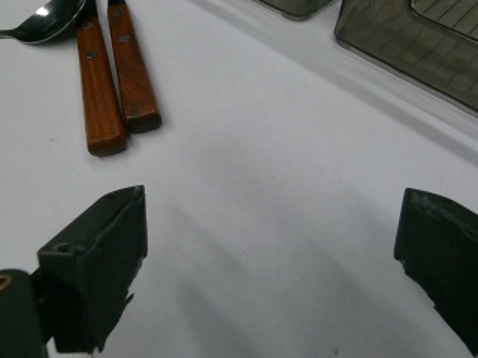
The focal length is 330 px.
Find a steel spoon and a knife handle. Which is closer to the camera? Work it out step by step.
Steel spoon: pixel (53, 17), depth ≈ 17.9 cm
Knife handle: pixel (142, 118), depth ≈ 14.3 cm
Compare the depths: 14.3 < 17.9
Closer: knife handle
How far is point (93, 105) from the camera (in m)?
0.15
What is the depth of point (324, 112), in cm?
15.9
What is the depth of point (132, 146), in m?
0.15
